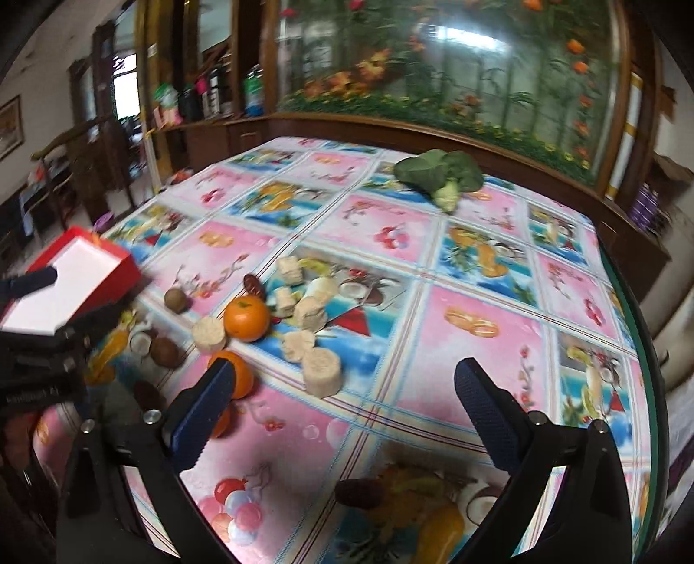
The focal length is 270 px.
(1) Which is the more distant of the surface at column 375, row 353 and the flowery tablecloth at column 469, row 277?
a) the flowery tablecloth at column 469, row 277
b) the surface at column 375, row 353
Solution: a) the flowery tablecloth at column 469, row 277
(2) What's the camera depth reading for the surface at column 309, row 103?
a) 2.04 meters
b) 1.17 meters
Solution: b) 1.17 meters
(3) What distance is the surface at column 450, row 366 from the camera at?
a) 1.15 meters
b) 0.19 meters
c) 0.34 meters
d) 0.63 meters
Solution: b) 0.19 meters
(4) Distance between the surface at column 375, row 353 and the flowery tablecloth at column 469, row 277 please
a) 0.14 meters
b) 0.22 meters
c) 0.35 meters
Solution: a) 0.14 meters
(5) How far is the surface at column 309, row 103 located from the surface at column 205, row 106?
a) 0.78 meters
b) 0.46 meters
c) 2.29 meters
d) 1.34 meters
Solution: a) 0.78 meters
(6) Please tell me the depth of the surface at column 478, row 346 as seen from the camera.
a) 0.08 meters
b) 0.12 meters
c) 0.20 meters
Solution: c) 0.20 meters
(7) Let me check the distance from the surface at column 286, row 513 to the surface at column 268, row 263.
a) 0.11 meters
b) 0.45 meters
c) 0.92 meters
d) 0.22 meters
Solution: d) 0.22 meters
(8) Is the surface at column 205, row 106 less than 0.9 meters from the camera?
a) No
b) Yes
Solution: a) No
